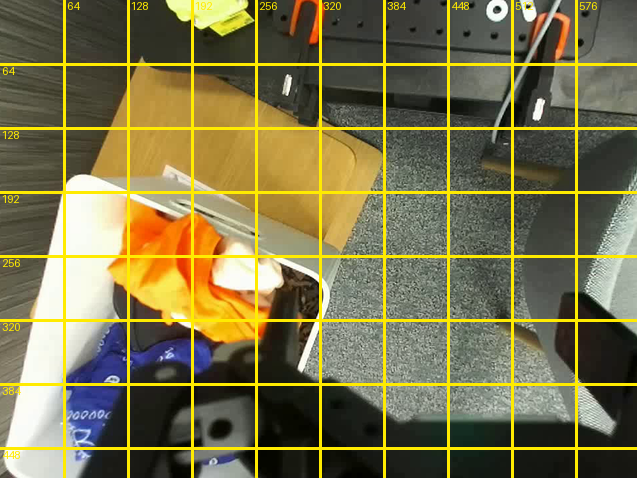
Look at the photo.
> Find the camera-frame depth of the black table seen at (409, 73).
Around 48.0 centimeters.
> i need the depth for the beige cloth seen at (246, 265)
Around 44.8 centimeters.
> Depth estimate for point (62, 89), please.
Around 78.0 centimeters.
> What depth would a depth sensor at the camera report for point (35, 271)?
Around 85.2 centimeters.
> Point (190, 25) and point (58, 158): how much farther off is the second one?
Around 29.1 centimeters.
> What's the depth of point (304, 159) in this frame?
Around 61.3 centimeters.
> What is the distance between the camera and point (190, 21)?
Around 52.7 centimeters.
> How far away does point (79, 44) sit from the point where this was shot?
Around 78.4 centimeters.
